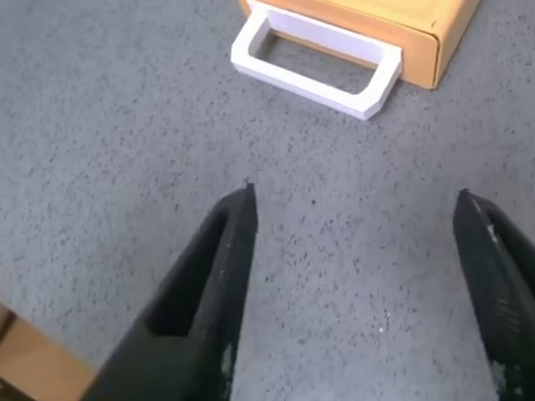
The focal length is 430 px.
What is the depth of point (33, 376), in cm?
42.7
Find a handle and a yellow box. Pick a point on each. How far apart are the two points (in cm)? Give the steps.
Handle: at (268, 19), depth ≈ 38.7 cm
Yellow box: at (412, 15), depth ≈ 31.5 cm
Difference across the image ≈ 12.0 cm
Depth difference = 38.7 - 31.5 = 7.2 cm
Straight-line distance = √(difference across the image² + depth difference²) = √(12.0² + 7.2²) = 14.0 cm
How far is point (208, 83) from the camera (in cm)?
42.8
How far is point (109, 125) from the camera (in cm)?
43.7
